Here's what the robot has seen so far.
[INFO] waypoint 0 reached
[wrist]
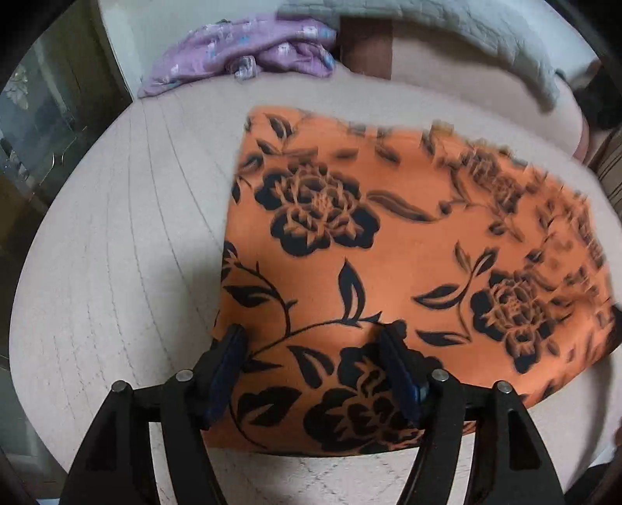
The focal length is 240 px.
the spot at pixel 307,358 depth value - 10.7 centimeters
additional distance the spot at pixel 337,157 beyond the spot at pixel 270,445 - 7.6 centimeters
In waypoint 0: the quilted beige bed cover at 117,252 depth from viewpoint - 17.8 centimeters
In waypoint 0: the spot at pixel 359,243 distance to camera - 13.4 centimeters
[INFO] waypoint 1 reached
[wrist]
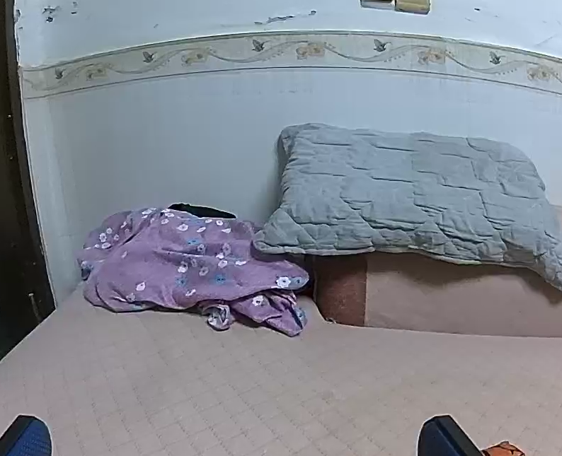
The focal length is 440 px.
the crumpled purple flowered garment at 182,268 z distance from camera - 83.9 centimeters
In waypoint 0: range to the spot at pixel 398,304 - 12.1 centimeters
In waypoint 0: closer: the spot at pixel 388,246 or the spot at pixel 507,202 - The spot at pixel 388,246
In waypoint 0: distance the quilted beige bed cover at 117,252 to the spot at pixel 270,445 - 21.7 centimeters
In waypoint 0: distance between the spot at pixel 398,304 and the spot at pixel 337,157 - 11.4 centimeters
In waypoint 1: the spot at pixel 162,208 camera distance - 110.9 centimeters
